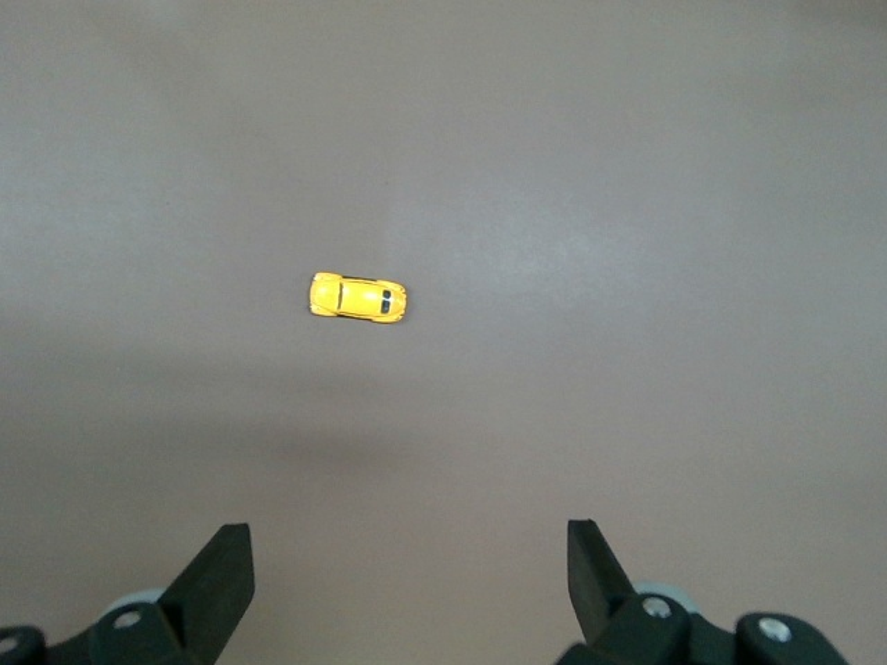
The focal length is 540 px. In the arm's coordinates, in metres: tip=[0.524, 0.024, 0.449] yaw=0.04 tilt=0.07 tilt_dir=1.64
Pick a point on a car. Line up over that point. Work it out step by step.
Car: pixel (356, 295)
Going straight down, the gripper lands at: (435, 367)
Gap right in the picture ≈ -0.081 m
Gap up in the picture ≈ 0.082 m
Picture right, in the arm's axes = (cos(yaw), sin(yaw)) = (cos(0.04), sin(0.04)) = (0.999, 0.040)
Picture up, in the arm's axes = (-sin(yaw), cos(yaw)) = (-0.040, 0.999)
Move = gap right * picture right + gap up * picture up = -0.081 * (0.999, 0.040) + 0.082 * (-0.040, 0.999) = (-0.084, 0.079) m
Target = tip + move = (0.524, 0.024) + (-0.084, 0.079) = (0.440, 0.103) m
Distance to move = sqrt((-0.084)^2 + 0.079^2) = 0.115 m
Already lined up (within 0.02 m)? 0.115 >= 0.02, so no
